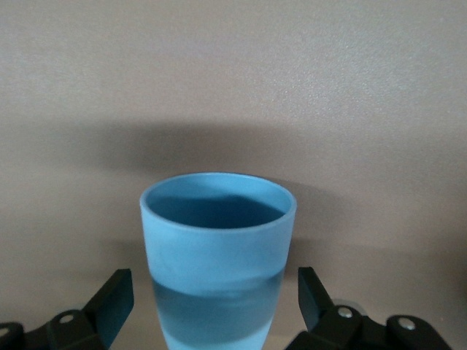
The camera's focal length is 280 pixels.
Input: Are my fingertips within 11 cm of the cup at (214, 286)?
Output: yes
